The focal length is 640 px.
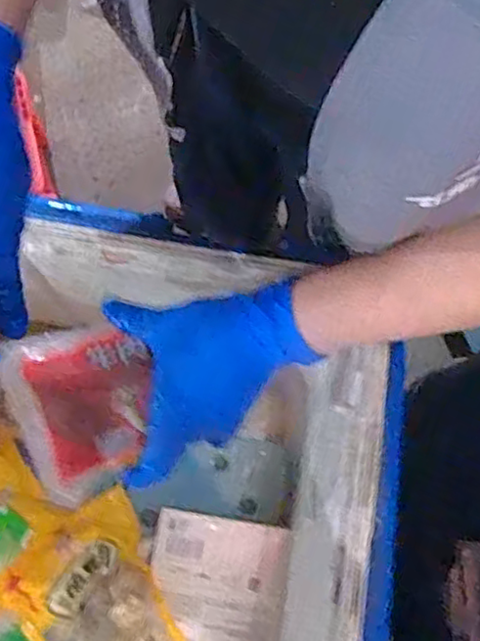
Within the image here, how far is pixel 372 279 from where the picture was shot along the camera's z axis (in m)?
0.387

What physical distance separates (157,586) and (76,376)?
1.004 feet

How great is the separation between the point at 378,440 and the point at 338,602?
4.50 inches

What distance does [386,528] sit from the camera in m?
0.454

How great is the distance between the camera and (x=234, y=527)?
0.707m

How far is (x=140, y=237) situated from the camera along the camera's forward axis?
1.648ft

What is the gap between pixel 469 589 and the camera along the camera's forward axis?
0.592 m

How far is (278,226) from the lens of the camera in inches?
19.88

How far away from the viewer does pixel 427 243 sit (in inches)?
14.58

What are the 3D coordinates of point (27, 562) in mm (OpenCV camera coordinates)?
(-226, 257, 685)

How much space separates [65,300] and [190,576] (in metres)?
0.331

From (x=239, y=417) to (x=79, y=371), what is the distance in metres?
0.125

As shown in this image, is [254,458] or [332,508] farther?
[254,458]

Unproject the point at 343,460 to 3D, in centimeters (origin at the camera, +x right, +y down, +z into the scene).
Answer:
(7.8, 10.4, 48.1)

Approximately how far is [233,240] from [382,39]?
315 mm

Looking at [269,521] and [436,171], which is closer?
[436,171]

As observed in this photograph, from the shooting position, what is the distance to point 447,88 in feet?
0.695

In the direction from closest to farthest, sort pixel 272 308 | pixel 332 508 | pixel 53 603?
1. pixel 272 308
2. pixel 332 508
3. pixel 53 603

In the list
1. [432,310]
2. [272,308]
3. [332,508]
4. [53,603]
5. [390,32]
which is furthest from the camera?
[53,603]

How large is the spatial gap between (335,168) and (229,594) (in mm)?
516

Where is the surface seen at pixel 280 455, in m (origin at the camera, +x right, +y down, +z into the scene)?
(0.047, 0.157, 0.751)

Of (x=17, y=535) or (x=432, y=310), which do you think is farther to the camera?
(x=17, y=535)

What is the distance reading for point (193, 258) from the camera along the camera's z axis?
0.499 metres
